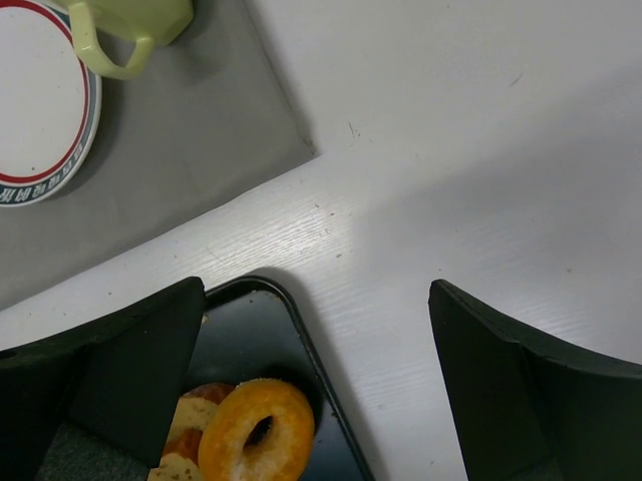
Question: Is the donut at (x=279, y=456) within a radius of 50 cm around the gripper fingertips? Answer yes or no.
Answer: Yes.

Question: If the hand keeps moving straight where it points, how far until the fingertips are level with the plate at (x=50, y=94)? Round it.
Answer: Around 23 cm.

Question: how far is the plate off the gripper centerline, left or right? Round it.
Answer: 24 cm left.

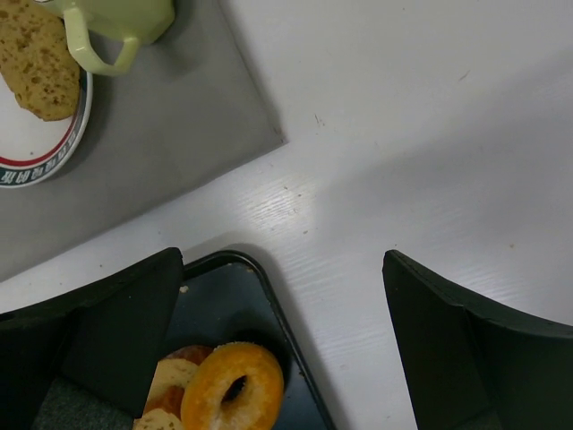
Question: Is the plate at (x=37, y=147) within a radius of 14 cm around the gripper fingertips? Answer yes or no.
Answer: No.

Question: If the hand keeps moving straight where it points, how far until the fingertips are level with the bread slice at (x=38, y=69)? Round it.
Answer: Around 22 cm.

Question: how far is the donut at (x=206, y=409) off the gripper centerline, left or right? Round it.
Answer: 7 cm left.

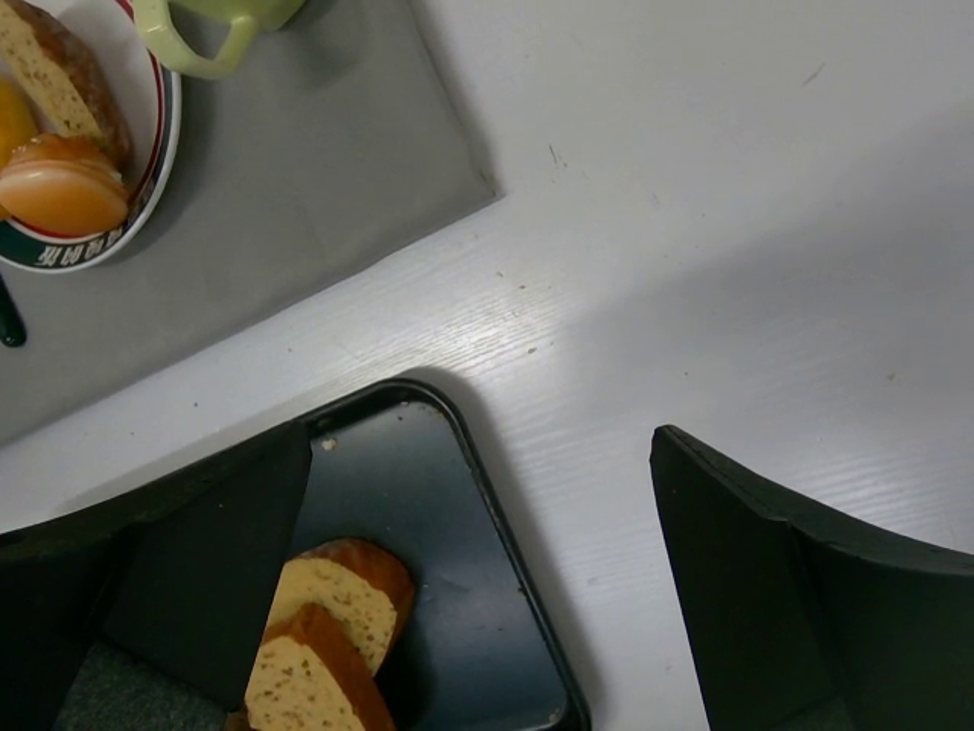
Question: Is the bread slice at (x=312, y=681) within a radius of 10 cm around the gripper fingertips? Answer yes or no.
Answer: No.

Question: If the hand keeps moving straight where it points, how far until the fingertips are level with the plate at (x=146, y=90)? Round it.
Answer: Around 26 cm.

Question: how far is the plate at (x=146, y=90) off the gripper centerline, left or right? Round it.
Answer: 20 cm left.

